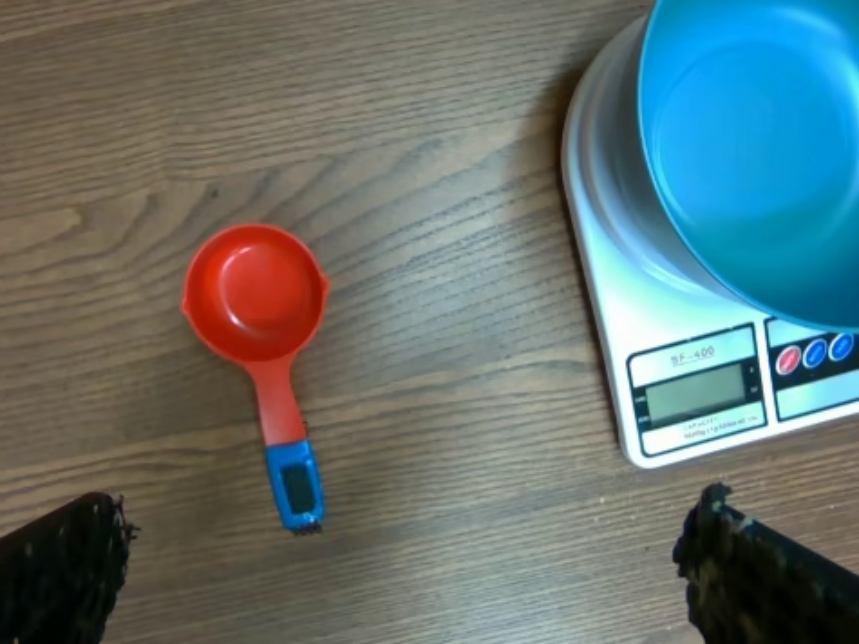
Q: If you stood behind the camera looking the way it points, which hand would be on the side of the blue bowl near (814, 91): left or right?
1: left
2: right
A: 2
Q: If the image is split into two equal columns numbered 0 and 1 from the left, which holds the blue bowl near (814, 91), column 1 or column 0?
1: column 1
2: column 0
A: 1
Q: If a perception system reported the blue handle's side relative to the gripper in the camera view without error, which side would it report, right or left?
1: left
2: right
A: 1
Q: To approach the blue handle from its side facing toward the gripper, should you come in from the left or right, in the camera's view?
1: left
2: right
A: 2
